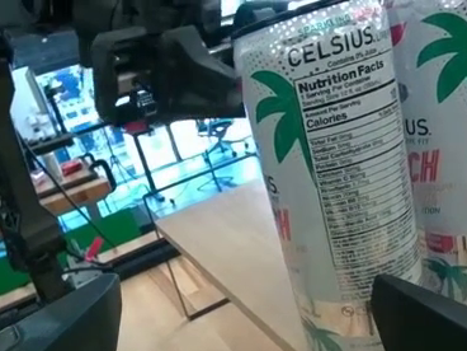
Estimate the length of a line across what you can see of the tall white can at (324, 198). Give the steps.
Real size ≈ 5.1 cm
Edges: (272, 208), (410, 183)
Size in pixels = √((410 - 272)² + (208 - 183)²) = 140 px
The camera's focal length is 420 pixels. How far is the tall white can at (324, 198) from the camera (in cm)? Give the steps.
Depth = focal length · real size / size in pixels = 420 · 5.1 / 140 = 15.3 cm
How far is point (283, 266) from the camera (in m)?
0.311
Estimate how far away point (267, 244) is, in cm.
35.3
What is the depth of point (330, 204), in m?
0.150
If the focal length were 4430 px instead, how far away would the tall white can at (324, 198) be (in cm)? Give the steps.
Depth = focal length · real size / size in pixels = 4430 · 5.1 / 140 = 161.4 cm
